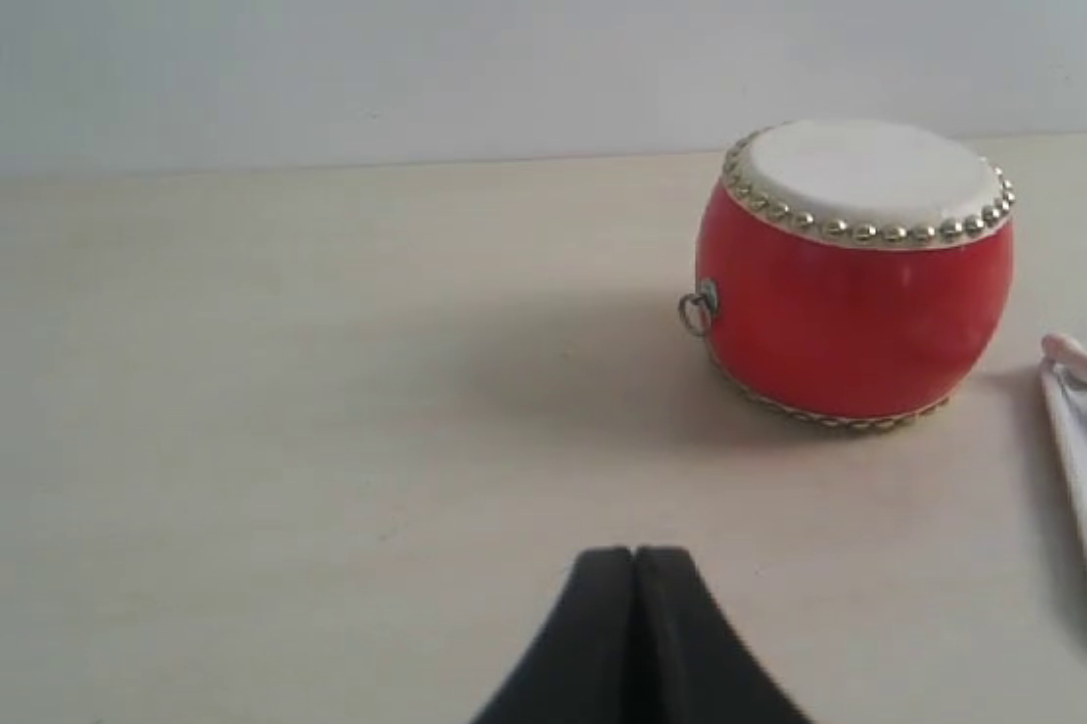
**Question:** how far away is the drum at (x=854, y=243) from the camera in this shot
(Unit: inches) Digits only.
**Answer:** 14.6

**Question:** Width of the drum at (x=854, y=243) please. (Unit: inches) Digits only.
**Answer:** 5.2

